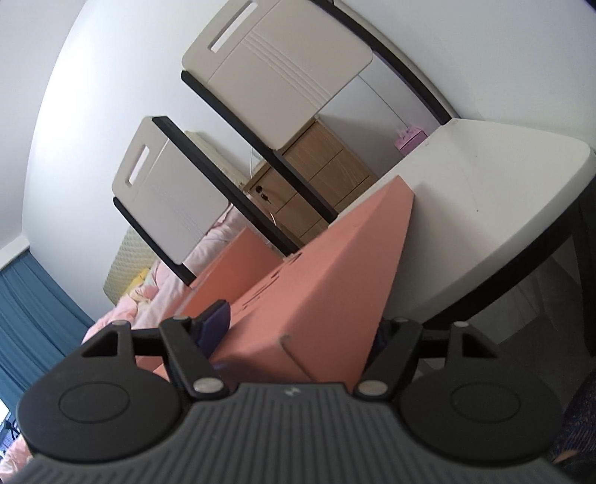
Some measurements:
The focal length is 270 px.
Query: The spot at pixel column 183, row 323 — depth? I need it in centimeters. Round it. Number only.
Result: 10
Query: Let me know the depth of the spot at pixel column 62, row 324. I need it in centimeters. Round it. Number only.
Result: 229
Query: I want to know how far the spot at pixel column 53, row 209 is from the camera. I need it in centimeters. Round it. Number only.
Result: 192
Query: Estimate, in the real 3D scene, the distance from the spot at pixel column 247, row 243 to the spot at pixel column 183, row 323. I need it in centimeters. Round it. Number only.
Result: 49
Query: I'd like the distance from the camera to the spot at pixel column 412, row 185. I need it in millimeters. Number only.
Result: 381
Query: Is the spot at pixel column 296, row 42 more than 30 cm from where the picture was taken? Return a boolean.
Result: true
